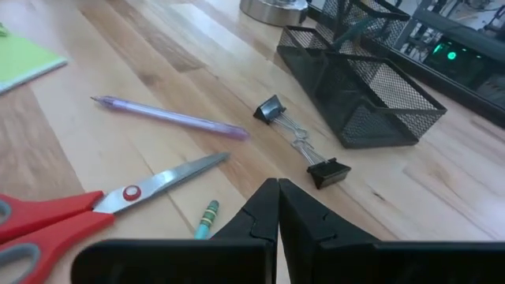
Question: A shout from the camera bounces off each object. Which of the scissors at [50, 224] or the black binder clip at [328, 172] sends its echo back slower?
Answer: the black binder clip

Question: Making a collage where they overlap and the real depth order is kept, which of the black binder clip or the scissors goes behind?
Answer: the black binder clip

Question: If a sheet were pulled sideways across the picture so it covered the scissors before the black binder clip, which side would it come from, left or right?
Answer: left

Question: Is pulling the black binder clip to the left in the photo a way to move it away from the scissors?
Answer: no

